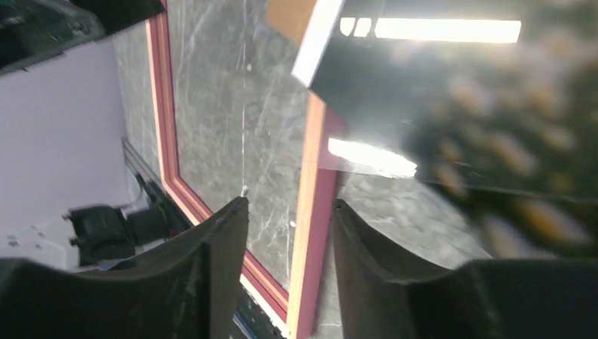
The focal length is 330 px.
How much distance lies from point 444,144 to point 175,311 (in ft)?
0.412

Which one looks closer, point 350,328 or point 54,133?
point 350,328

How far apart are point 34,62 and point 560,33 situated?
27.4 cm

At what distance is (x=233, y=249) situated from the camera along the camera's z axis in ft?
0.392

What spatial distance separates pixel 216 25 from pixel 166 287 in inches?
12.08

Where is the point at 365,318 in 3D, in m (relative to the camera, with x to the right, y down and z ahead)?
(0.015, 0.034, 0.075)

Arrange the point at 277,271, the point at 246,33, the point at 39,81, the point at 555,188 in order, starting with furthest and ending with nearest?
the point at 39,81 → the point at 277,271 → the point at 246,33 → the point at 555,188

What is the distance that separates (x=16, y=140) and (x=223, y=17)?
1.924 ft

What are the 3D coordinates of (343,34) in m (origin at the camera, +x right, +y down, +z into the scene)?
(0.024, -0.071, 0.170)

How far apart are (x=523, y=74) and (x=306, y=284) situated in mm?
212

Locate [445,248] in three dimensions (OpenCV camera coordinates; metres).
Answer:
(0.080, 0.043, 0.179)

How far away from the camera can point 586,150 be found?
109 mm

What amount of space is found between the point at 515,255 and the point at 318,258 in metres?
0.152

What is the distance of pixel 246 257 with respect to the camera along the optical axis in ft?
1.217

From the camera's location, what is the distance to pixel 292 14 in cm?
19.3

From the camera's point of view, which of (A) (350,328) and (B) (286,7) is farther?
(B) (286,7)

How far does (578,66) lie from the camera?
0.105m

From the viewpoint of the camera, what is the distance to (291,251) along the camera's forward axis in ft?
0.997

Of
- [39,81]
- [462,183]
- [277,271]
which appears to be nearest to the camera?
[462,183]

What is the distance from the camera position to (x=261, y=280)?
34.9 cm

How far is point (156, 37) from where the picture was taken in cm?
42.3

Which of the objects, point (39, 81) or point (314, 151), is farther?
point (39, 81)

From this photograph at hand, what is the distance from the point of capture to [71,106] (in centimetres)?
67.1
